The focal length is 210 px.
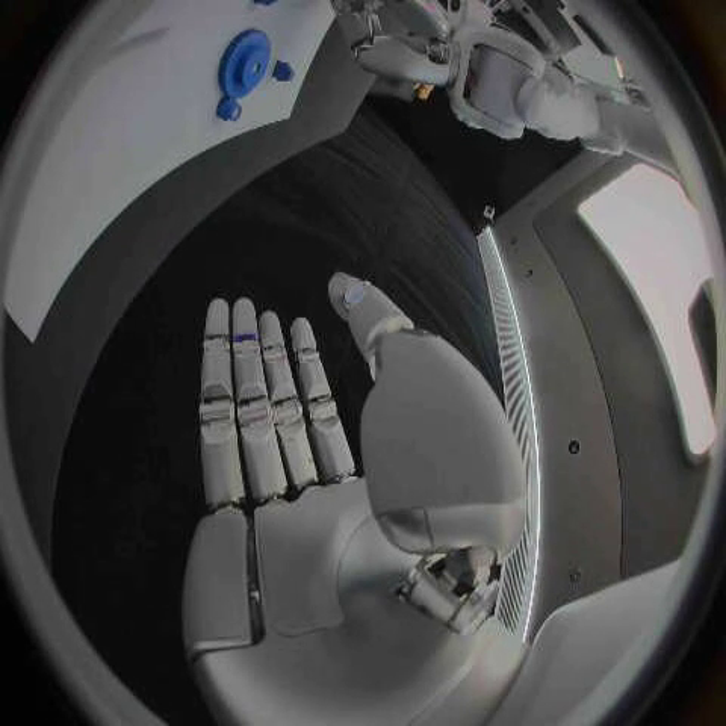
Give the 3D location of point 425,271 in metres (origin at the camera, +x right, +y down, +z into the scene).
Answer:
(0.405, -0.438, 1.117)

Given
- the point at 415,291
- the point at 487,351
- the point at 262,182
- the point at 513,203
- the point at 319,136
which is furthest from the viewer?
the point at 513,203

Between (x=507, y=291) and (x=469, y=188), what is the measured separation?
128.7 cm

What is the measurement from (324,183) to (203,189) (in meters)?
0.864

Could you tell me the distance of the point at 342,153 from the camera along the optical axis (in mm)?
1048

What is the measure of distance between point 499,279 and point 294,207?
6.784 feet

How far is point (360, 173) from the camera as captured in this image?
1.075m

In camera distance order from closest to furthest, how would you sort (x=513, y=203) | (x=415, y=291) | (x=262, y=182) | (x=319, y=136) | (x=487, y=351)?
(x=319, y=136)
(x=262, y=182)
(x=415, y=291)
(x=487, y=351)
(x=513, y=203)

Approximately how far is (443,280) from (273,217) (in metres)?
1.052

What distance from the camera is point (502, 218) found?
1956 mm

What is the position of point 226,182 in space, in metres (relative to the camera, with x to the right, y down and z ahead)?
(-0.192, -0.213, 0.216)

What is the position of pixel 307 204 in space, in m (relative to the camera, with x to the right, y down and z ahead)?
(-0.210, -0.543, 0.753)

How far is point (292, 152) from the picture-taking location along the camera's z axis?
33.8 cm

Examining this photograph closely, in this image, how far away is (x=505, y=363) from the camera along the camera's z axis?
54.48 inches

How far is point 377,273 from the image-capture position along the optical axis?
2.846ft

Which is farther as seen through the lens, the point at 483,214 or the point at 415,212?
the point at 483,214

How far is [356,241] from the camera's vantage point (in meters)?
0.850

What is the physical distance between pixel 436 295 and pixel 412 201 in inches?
28.60

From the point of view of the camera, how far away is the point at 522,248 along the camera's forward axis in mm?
1588

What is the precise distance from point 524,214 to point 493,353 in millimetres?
1561

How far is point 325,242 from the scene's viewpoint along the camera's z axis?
75.1 cm

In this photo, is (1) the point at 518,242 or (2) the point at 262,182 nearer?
(2) the point at 262,182
